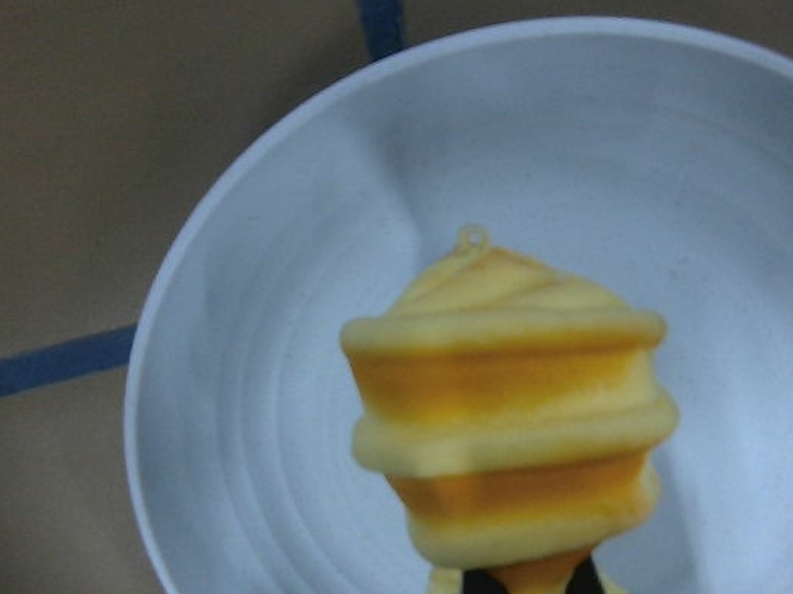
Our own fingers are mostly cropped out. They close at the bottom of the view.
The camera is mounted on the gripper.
**Operator question: how far should I jog the arm left/right and up/down to center on the plate @ <678, 166> (centimetres)?**
3.5 to the right / 9.2 up

**remaining fingertip advance to the plate @ <678, 166> (centimetres)? Leave out the unit.**
0.8

